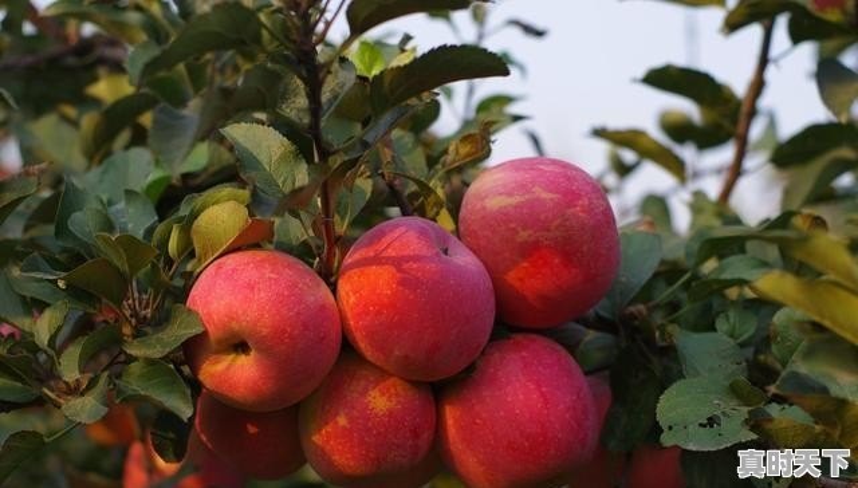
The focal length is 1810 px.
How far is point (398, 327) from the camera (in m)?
0.846
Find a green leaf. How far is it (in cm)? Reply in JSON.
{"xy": [433, 74], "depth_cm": 85.4}
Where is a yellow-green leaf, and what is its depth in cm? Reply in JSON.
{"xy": [225, 231], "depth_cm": 87.5}
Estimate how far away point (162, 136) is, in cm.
100.0
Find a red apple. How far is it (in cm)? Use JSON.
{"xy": [542, 239], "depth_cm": 89.4}
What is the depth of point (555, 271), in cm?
89.3
